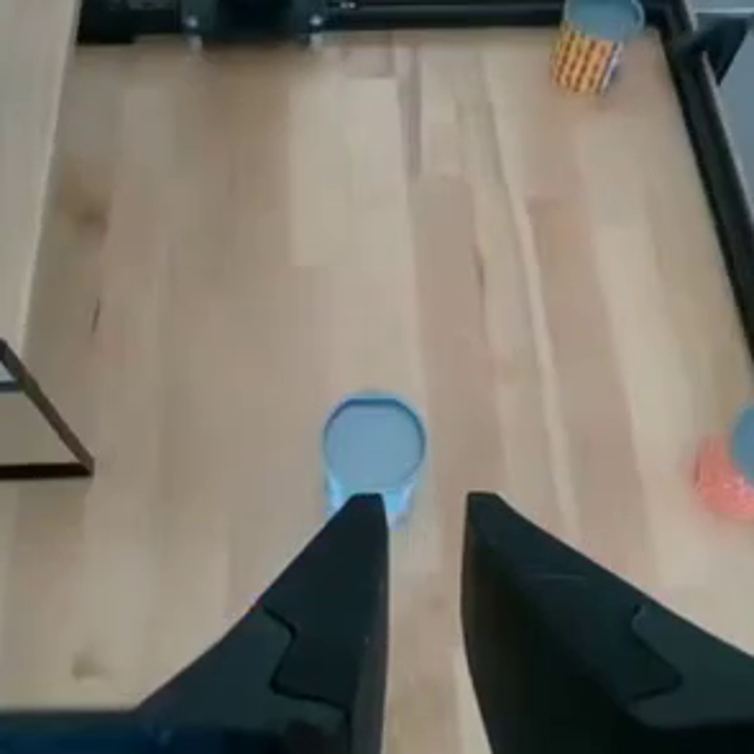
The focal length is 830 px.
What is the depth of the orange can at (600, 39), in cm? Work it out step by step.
Actual span ≈ 5.1 cm
Opposite edges: (561, 32), (624, 44)
Apparent span = √((624 − 561)² + (44 − 32)²) = 64 px
Distance from the camera = focal length × actual span ÷ apparent span = 830 × 5.1 ÷ 64 = 66.1 cm
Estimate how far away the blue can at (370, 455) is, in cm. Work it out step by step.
Actual span ≈ 5.9 cm
Opposite edges: (323, 448), (422, 464)
Apparent span = √((422 − 323)² + (464 − 448)²) = 100 px
Distance from the camera = focal length × actual span ÷ apparent span = 830 × 5.9 ÷ 100 = 49.0 cm
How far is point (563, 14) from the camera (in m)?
0.739
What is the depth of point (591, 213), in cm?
66.0
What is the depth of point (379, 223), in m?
0.654
